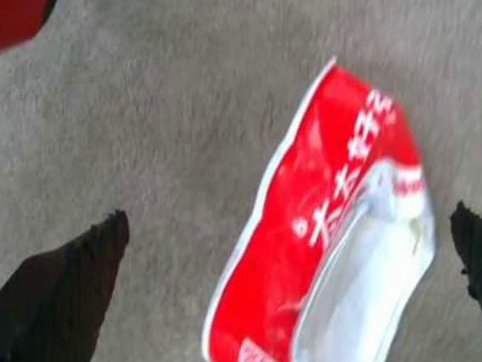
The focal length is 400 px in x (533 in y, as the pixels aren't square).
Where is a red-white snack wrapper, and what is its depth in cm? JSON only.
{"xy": [331, 257], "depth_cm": 17.9}
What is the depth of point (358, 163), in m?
0.226
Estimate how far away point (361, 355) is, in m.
0.222
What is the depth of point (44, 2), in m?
0.259
